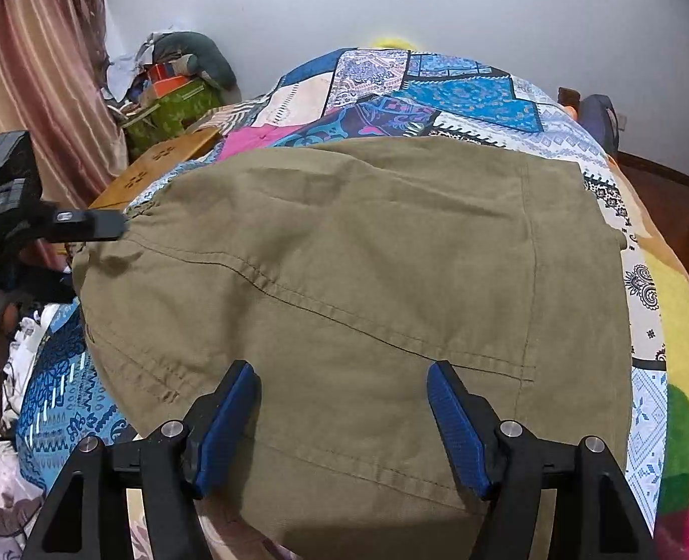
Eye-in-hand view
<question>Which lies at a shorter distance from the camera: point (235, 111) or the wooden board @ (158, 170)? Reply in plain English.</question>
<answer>Between point (235, 111) and the wooden board @ (158, 170), the one that comes first in depth is the wooden board @ (158, 170).</answer>
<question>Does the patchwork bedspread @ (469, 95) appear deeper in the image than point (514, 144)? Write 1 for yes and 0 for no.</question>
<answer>1</answer>
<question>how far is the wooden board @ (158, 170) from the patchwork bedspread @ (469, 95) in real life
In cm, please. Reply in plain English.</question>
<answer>Straight-line distance, the patchwork bedspread @ (469, 95) to the wooden board @ (158, 170): 73.1 cm.</answer>
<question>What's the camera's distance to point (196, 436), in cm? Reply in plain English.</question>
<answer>Point (196, 436) appears at a camera distance of 6.7 cm.</answer>
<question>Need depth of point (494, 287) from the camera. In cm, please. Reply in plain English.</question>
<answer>Seen from the camera, point (494, 287) lies at a depth of 13.8 cm.</answer>
